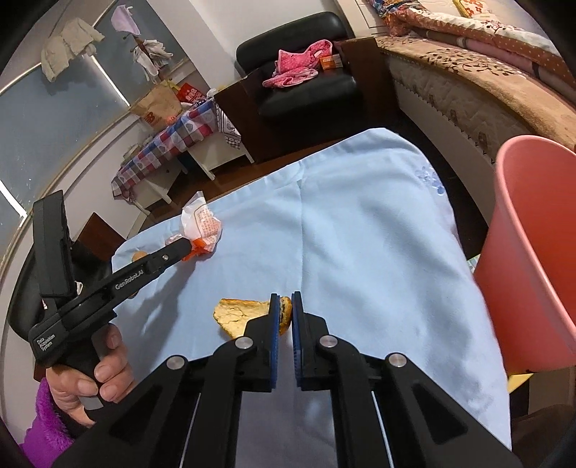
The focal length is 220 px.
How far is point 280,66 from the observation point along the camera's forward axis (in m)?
1.018

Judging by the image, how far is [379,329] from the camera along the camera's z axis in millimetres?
126

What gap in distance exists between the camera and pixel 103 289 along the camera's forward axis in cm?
10.5

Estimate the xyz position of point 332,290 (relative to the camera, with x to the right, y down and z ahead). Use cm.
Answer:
(3.3, 3.4, 15.7)

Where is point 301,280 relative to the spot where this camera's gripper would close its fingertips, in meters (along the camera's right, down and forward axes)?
(0.011, -0.008, 0.044)

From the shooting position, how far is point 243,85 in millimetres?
921

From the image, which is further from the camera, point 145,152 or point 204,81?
point 204,81

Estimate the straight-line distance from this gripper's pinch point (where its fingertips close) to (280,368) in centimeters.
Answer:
5.1

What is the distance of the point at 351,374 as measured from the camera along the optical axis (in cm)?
6.3

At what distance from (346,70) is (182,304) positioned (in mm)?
1326

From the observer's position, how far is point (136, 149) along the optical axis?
1517mm

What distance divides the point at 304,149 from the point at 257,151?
0.931 feet

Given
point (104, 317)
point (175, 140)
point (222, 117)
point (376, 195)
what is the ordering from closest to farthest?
point (104, 317) < point (376, 195) < point (222, 117) < point (175, 140)

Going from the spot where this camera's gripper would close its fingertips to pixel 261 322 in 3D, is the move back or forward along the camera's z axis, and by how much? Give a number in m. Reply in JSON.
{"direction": "back", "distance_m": 0.033}

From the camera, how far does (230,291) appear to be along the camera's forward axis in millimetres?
198

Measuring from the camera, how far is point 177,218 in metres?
0.303

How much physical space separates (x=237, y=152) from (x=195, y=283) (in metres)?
1.302

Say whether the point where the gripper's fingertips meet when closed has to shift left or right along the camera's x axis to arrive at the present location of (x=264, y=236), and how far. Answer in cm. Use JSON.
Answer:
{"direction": "left", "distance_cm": 2.3}

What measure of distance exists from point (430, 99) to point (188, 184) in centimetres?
180.9

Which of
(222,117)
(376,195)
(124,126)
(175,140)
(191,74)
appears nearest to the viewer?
(376,195)

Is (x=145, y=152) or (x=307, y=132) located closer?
(x=307, y=132)

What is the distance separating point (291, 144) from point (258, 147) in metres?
0.202

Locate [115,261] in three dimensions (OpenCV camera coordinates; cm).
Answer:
(-33.8, 3.4, 34.3)

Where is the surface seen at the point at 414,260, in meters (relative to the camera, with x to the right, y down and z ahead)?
(0.089, 0.011, 0.136)

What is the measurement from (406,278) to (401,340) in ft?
0.141

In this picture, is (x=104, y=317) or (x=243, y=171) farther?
(x=243, y=171)

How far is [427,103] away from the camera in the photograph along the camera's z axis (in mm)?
579
